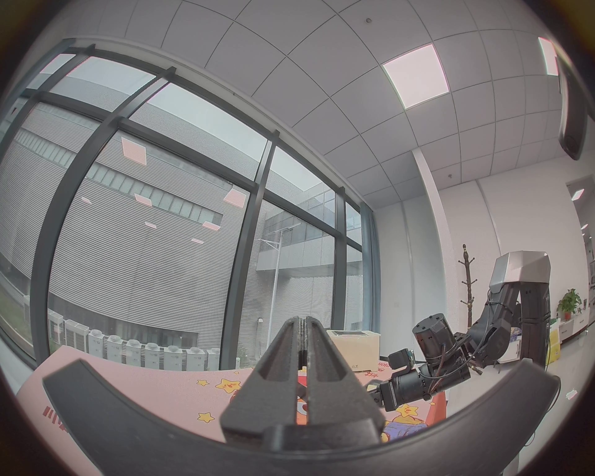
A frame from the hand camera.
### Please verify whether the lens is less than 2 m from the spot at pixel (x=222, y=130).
Yes.

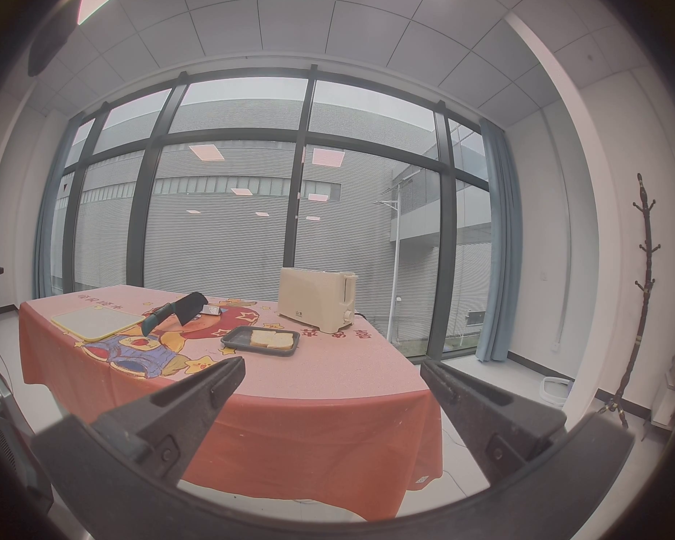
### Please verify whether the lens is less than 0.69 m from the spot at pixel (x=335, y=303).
Yes.

